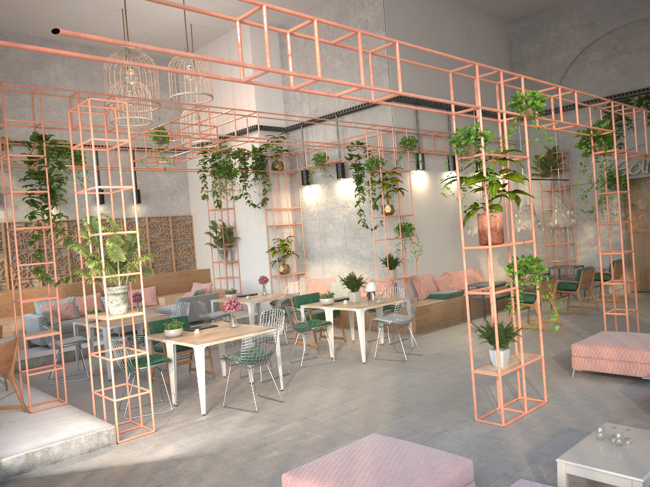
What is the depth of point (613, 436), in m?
3.727
